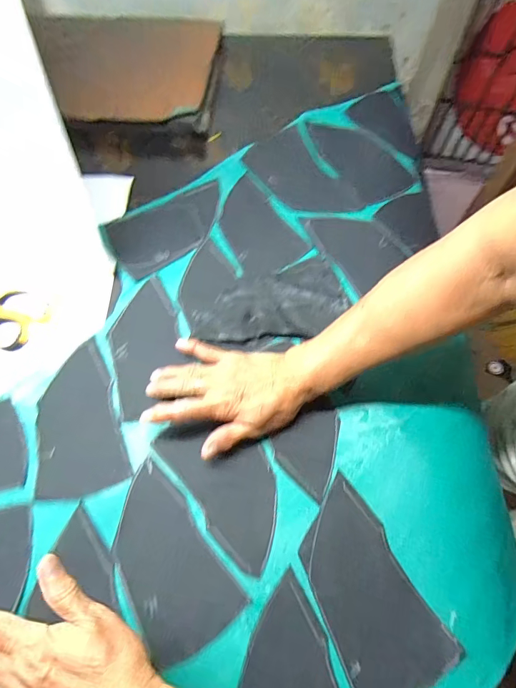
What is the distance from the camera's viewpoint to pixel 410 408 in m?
0.43

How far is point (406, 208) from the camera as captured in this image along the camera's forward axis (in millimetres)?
542

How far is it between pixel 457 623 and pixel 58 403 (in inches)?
17.50

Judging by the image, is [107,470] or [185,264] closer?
[107,470]

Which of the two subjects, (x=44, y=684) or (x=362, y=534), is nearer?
(x=44, y=684)

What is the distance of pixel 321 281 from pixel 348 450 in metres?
0.20

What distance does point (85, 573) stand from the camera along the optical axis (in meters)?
0.37

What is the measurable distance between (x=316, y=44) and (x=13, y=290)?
62.3 centimetres

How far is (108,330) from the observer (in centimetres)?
48.5

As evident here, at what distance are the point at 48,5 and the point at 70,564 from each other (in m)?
1.43

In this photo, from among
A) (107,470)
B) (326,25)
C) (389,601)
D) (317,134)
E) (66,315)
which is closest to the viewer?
(389,601)

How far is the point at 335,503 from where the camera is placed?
0.40 meters

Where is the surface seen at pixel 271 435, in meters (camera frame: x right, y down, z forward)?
(0.014, 0.095, 0.427)

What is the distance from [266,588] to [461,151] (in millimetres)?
1680

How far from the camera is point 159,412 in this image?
0.40 m

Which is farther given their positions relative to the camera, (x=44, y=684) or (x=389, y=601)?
(x=389, y=601)

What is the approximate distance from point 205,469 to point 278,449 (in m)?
0.08

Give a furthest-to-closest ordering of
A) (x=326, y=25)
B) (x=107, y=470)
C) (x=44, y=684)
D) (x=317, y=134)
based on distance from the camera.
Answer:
(x=326, y=25) > (x=317, y=134) > (x=107, y=470) > (x=44, y=684)

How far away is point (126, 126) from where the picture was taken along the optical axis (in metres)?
0.60

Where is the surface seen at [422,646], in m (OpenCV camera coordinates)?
(0.143, 0.264, 0.357)

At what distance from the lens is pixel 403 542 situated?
39.0 centimetres

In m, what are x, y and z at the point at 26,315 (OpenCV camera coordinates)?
(-0.276, -0.035, 0.488)

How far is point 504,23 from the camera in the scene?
1128mm
